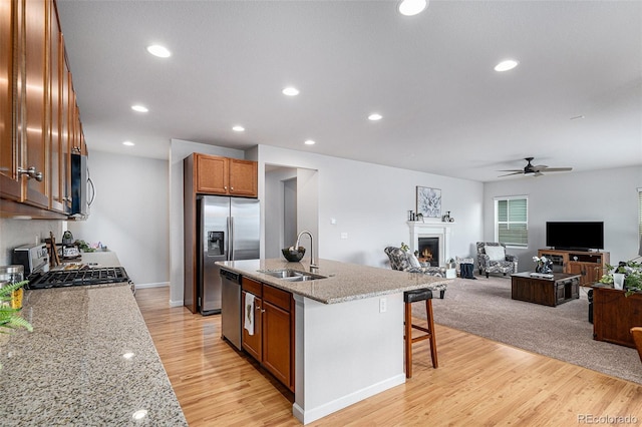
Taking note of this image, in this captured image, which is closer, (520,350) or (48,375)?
(48,375)

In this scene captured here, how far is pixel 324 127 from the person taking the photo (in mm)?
4402

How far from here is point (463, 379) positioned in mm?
2818

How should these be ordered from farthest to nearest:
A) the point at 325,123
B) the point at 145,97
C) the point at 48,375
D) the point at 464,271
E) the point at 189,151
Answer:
the point at 464,271
the point at 189,151
the point at 325,123
the point at 145,97
the point at 48,375

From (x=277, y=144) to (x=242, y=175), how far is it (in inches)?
30.8

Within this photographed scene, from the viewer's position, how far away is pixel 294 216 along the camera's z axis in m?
7.69

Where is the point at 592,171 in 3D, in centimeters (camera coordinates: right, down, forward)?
(633, -97, 761)

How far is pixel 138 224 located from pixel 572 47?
693cm

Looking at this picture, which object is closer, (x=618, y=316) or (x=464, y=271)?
(x=618, y=316)

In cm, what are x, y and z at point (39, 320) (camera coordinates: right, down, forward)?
(-122, 46, 141)

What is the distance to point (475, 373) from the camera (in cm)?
294

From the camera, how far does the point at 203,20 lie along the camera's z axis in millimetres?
2082

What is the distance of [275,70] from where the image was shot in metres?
2.75

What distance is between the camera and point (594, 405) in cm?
242

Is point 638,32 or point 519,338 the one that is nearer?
point 638,32

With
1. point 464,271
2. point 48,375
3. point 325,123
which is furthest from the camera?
point 464,271

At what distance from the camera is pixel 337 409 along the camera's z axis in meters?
2.33

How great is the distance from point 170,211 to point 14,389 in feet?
15.2

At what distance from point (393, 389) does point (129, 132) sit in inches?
187

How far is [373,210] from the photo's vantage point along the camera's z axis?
7.09m

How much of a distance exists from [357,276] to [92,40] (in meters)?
2.66

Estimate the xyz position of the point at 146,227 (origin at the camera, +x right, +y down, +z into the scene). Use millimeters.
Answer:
(-3480, 271, 6520)

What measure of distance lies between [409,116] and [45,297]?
3.74m
